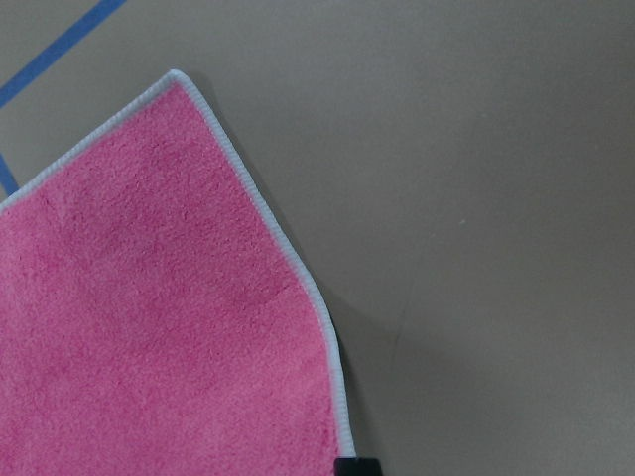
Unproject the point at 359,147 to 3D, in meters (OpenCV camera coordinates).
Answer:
(0.021, -0.045, 0.229)

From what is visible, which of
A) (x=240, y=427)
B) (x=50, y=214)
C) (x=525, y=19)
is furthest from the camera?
(x=50, y=214)

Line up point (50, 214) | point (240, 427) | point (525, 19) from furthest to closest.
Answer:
point (50, 214), point (240, 427), point (525, 19)

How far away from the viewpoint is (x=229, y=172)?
24.2 centimetres

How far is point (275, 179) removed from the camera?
0.784 feet

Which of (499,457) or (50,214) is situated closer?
(499,457)

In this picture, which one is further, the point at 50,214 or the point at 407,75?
the point at 50,214

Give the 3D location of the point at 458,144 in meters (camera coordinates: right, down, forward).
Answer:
(0.067, -0.044, 0.218)

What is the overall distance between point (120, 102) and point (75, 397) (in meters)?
0.166

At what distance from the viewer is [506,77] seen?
212mm

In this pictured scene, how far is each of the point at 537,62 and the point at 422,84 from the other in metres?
0.052

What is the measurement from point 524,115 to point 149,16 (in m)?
0.202

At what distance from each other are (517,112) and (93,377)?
257 mm

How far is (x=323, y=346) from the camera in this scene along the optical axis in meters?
0.233

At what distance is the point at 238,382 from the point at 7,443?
145 mm

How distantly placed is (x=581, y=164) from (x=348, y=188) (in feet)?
0.351

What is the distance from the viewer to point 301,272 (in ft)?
0.774

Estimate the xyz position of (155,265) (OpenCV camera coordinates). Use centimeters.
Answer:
(-8.9, 1.6, 25.0)

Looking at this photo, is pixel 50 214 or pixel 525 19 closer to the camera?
pixel 525 19

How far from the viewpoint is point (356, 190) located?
9.05 inches

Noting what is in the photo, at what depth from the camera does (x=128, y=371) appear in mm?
247

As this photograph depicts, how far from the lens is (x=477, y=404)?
0.222 m

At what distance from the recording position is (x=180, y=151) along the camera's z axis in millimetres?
248
